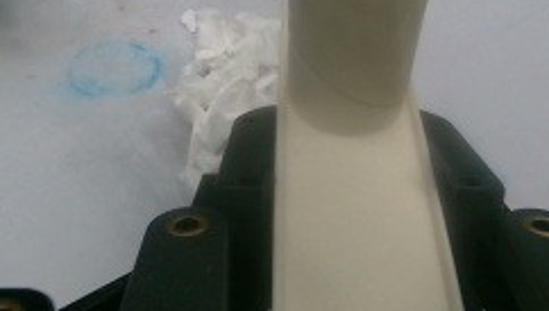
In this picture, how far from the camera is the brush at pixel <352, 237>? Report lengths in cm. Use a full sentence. From where the picture was taken, the brush at pixel <352, 237> is about 8.0 centimeters away.
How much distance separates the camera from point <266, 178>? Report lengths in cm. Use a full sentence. Relative to the camera, point <266, 178> sits at a depth of 8.5 centimeters.
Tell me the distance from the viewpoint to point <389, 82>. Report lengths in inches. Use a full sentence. Seen from the camera, point <389, 82> lies at a depth of 3.5 inches.
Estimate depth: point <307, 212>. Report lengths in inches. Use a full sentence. From the viewpoint of this photo, point <307, 212> is 3.3 inches away.
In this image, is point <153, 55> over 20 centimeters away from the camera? Yes.
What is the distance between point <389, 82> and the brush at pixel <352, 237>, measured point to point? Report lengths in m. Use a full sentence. The distance from point <389, 82> to the brush at pixel <352, 237> is 0.029 meters.
